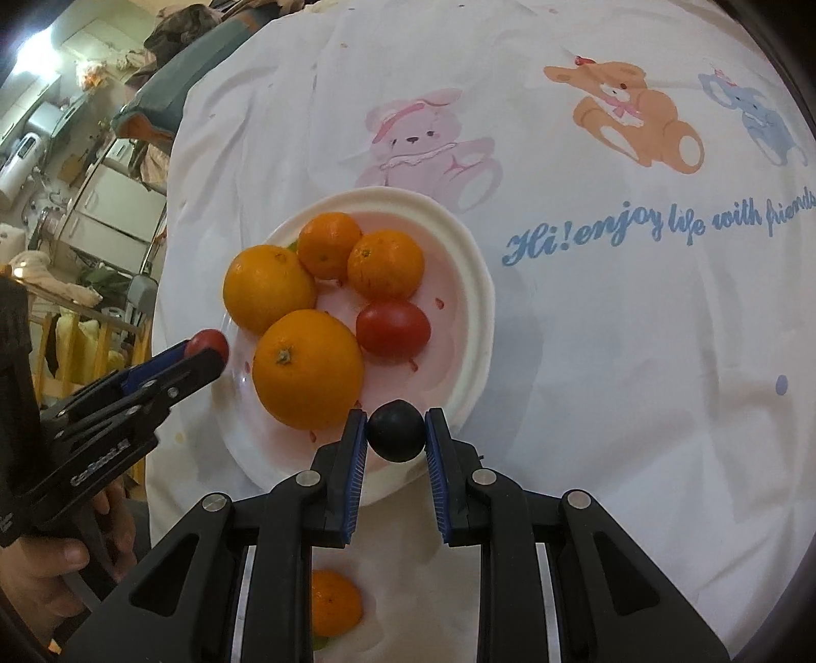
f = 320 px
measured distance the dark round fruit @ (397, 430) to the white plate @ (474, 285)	7.8 cm.
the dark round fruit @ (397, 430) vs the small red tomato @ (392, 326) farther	The small red tomato.
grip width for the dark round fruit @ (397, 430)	2.2 cm.
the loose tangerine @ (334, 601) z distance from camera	12.5 cm.
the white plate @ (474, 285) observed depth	14.6 cm.
